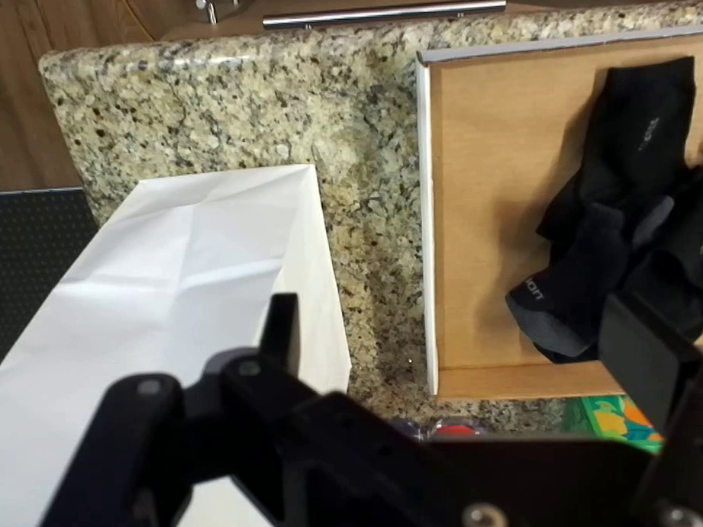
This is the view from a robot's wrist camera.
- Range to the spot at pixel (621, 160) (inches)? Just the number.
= 16.7
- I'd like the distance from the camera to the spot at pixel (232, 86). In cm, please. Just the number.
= 41.9
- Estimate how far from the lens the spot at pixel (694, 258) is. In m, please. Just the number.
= 0.410
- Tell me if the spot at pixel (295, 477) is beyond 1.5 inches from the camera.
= yes
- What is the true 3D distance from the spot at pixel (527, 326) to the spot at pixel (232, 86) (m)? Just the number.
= 0.323
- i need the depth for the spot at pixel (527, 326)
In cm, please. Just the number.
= 50.4
